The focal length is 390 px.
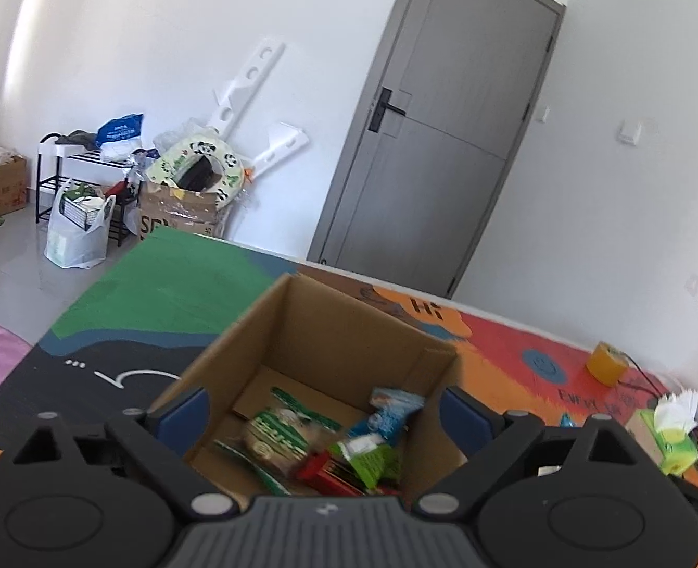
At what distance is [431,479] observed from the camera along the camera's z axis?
0.699 feet

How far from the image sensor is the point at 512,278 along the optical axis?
1654 millimetres

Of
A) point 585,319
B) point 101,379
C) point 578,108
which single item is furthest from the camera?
point 578,108

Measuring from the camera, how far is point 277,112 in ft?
5.646

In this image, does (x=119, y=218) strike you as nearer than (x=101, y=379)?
No

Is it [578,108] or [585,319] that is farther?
[578,108]

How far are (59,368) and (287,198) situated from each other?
1742mm

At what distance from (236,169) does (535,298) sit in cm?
134.4

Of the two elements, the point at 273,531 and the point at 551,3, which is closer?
the point at 273,531

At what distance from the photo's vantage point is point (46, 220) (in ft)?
5.586

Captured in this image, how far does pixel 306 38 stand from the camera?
1.568 m

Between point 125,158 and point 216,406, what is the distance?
71.01 inches

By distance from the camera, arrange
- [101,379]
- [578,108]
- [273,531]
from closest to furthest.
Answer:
[273,531], [101,379], [578,108]

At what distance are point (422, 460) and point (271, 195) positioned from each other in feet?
5.923

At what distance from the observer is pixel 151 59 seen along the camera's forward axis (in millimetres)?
1530

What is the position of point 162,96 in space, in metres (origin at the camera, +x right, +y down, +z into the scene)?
(-0.922, -0.959, 1.624)

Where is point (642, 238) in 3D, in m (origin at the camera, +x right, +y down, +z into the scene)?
(0.921, -0.151, 0.953)

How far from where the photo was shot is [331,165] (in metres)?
1.858

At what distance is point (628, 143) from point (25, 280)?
8.096 ft

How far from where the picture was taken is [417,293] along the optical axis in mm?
633

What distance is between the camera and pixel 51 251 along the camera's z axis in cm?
142.7

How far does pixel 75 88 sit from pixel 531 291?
8.217ft

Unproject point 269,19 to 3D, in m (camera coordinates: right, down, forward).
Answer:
(-0.354, -1.266, 1.509)
